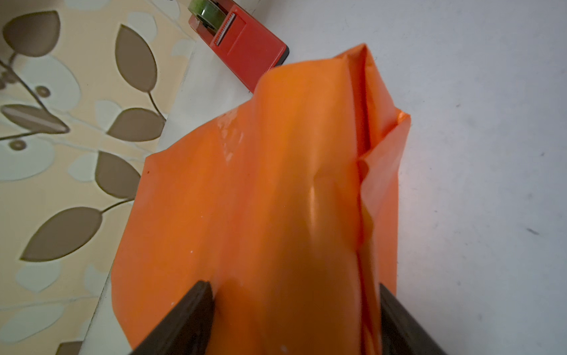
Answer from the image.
So how far away from us is the paper seen at (x=267, y=195) in this picture? No need to be exact. -> 8 cm or so.
Roughly how much farther back than the spot at pixel (x=314, y=156) is the spot at pixel (x=36, y=154)? No need to be exact. -> My estimate is 32 cm.
How far does the spot at pixel (x=484, y=304) lie from the point of view of this shot? No need to be exact. -> It's 10 cm away.
Roughly how far is the spot at pixel (x=36, y=154) from the paper seen at (x=267, y=195) in the actual scene? No need to be exact. -> That's roughly 51 cm.
In the actual world, the spot at pixel (x=116, y=34) is how far from the spot at pixel (x=92, y=30)? No need to be exact. -> ~4 cm
